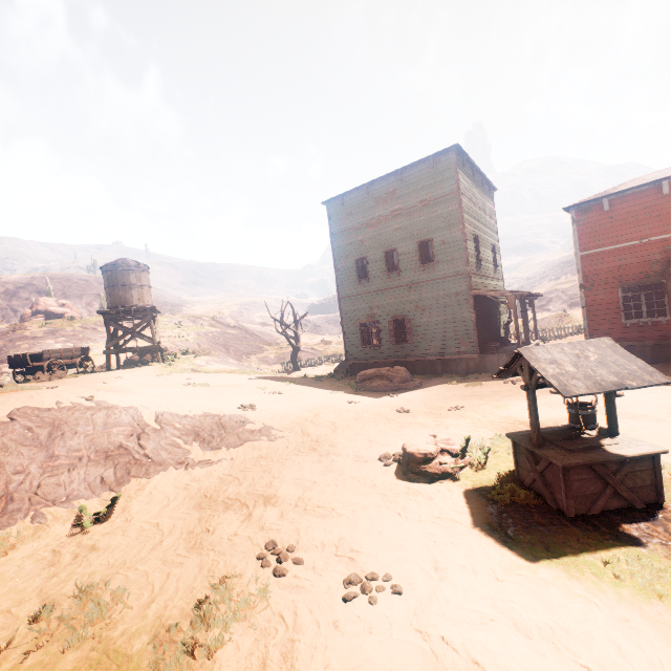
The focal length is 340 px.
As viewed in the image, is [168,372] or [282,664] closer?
[282,664]

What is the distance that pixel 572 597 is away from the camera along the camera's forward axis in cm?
345

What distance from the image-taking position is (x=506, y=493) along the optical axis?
17.5 ft

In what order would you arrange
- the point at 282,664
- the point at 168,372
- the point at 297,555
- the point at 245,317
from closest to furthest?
1. the point at 282,664
2. the point at 297,555
3. the point at 168,372
4. the point at 245,317

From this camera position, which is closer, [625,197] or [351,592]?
[351,592]

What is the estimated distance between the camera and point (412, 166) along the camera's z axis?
17562mm

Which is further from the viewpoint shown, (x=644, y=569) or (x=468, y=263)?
(x=468, y=263)

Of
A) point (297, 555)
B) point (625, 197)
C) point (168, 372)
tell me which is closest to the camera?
point (297, 555)

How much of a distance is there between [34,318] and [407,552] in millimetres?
45072

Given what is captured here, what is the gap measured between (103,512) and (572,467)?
7969 millimetres

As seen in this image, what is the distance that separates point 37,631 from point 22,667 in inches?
15.1

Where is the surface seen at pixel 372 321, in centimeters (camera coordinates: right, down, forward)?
(220, -84, 1988)

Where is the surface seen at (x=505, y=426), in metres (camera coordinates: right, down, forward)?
(4.48, 2.39, 8.83)

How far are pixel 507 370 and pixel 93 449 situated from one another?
9094 mm

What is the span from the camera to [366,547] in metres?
4.61

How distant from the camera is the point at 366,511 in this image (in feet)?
18.2

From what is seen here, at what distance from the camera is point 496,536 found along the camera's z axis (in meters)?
4.52

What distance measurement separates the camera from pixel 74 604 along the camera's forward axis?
4047 millimetres

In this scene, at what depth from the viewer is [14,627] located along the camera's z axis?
157 inches

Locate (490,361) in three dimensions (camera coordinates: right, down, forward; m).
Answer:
(7.43, 1.23, 16.12)

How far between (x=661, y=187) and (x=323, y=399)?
1528 centimetres

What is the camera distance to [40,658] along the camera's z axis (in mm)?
3500

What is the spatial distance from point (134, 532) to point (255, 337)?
39630mm
